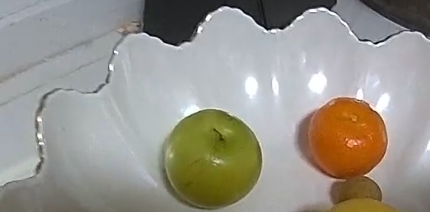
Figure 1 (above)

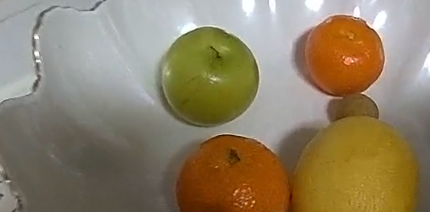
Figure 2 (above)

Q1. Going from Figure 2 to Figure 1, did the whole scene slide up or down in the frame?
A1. down

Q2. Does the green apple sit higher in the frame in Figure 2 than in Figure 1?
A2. yes

